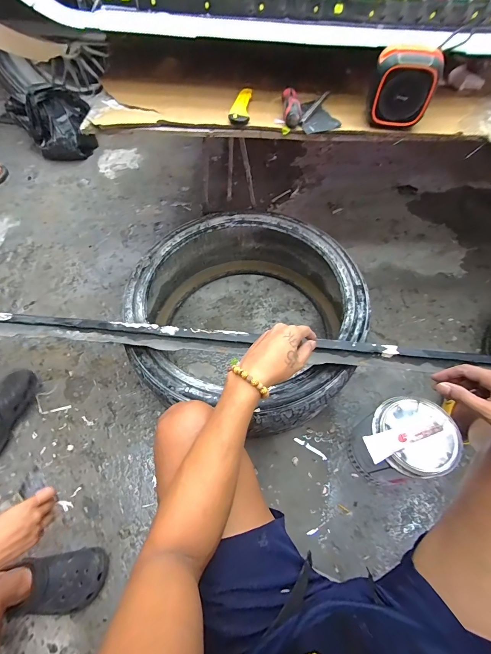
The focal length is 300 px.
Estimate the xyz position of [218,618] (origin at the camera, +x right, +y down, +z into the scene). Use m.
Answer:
(-0.033, 0.350, 0.361)

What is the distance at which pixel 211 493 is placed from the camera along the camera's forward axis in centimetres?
35.2

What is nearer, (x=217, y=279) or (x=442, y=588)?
(x=442, y=588)

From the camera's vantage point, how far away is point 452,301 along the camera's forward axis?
3.395 feet

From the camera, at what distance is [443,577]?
39.9 centimetres

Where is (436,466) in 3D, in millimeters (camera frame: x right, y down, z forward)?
(368, 269, 581)

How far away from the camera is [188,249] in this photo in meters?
0.979

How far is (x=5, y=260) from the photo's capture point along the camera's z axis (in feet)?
3.741

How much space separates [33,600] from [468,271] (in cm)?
151.4

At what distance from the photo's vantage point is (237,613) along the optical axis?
37.3cm

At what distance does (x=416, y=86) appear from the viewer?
49.1 cm

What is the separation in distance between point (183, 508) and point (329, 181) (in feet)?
4.234

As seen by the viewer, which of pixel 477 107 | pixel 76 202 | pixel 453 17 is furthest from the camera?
pixel 76 202

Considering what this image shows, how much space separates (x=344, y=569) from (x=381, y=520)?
5.57 inches

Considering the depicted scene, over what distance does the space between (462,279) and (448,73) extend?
657 mm

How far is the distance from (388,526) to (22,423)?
99.9 cm

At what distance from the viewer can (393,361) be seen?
63.7cm

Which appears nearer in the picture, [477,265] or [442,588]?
[442,588]

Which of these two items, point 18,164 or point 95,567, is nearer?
point 95,567

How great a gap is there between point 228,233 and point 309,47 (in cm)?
49.4

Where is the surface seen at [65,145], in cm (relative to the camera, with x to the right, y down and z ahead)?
(-82.2, -82.5, 137.1)

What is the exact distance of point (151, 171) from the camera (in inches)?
54.39

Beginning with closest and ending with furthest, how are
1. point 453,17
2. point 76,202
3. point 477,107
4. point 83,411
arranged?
1. point 453,17
2. point 477,107
3. point 83,411
4. point 76,202
